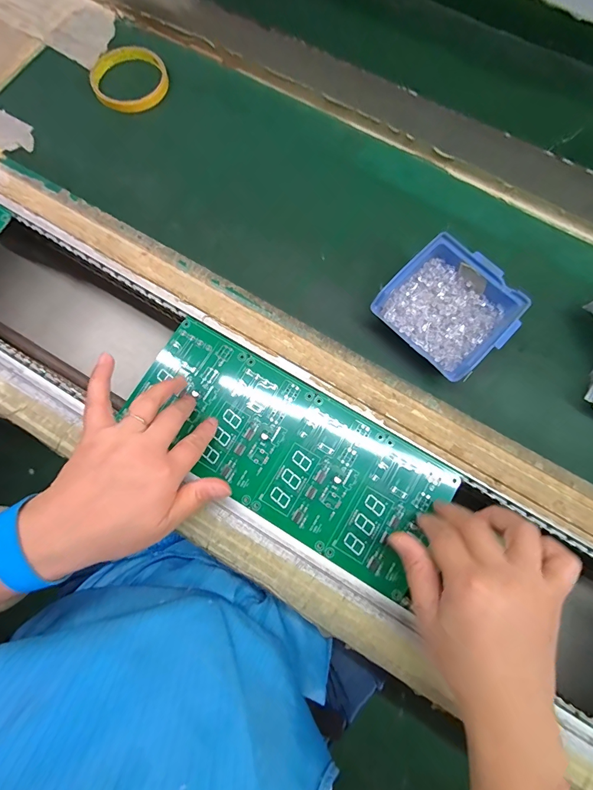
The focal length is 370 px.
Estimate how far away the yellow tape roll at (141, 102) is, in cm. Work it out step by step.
Edge pixels: (89, 81), (169, 81)
Actual span ≈ 9.1 cm
Span in pixels = 169 - 89 = 80 px
Distance = focal length · actual span / span in pixels = 370 · 9.1 / 80 = 42.1 cm
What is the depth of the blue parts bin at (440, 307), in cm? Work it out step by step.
Edge pixels: (407, 263), (501, 348)
Actual span ≈ 11.5 cm
Span in pixels = √((501 - 407)² + (348 - 263)²) = 127 px
Distance = focal length · actual span / span in pixels = 370 · 11.5 / 127 = 33.5 cm
